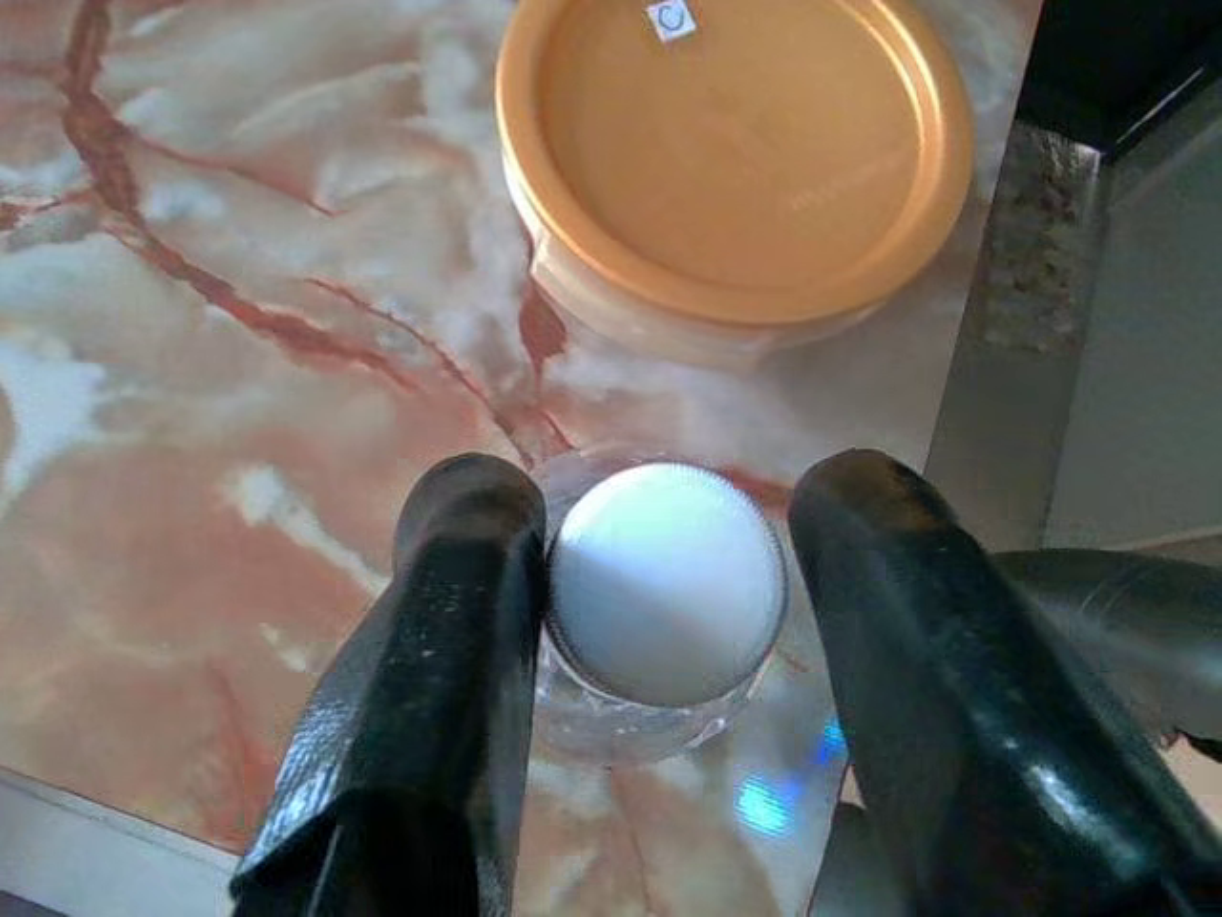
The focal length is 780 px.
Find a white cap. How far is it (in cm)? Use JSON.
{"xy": [669, 568], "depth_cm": 8.9}
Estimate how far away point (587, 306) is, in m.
0.210
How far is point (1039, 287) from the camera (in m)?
1.210
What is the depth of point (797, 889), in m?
0.205
